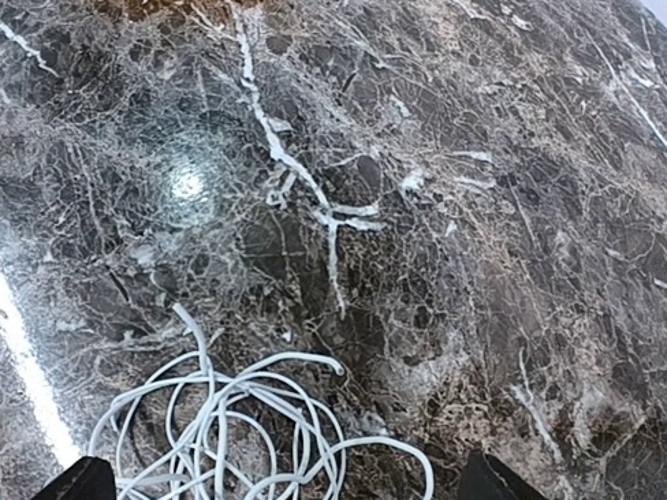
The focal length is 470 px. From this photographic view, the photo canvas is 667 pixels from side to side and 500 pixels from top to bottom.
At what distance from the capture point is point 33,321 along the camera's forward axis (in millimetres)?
191

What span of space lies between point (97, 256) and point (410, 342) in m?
0.153

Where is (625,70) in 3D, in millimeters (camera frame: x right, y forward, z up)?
(222, 289, 132)

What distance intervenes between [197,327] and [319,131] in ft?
0.383

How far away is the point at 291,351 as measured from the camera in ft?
0.662

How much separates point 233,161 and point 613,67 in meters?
0.280

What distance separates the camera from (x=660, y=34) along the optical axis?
12.38 inches

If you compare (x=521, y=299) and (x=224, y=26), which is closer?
(x=521, y=299)

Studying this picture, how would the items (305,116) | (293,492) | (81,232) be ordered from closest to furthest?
1. (293,492)
2. (81,232)
3. (305,116)

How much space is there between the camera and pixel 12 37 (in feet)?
0.809

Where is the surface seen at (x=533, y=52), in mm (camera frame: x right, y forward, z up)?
(138, 280, 132)

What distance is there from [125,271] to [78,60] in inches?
5.73

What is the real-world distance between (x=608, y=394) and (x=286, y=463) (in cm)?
16.7

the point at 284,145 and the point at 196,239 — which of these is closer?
the point at 196,239

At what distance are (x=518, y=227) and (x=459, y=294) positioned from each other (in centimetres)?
5.2

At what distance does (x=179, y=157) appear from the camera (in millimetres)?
227

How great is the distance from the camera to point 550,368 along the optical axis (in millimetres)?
211

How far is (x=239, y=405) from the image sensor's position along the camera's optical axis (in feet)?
0.629

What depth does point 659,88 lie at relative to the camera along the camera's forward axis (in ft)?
0.947

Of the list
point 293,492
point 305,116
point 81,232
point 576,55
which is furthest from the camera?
point 576,55

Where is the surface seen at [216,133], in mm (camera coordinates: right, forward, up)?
(-60, 234, 61)

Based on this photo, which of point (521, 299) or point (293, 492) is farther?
point (521, 299)

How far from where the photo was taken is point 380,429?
0.194 m
